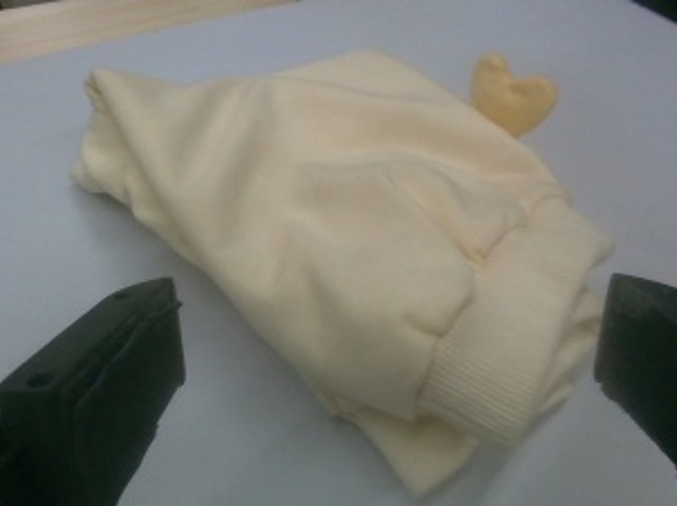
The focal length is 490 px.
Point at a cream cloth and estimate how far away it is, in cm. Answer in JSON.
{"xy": [384, 233], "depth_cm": 15.3}
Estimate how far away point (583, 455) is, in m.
0.173
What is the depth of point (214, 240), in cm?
15.8
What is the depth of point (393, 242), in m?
0.148
